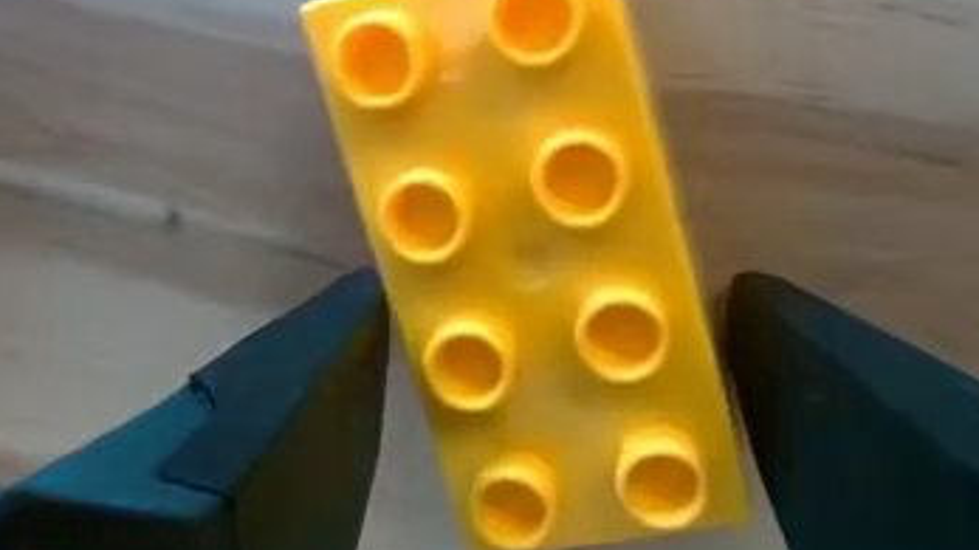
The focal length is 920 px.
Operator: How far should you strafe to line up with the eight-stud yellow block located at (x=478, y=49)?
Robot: Left 12 millimeters
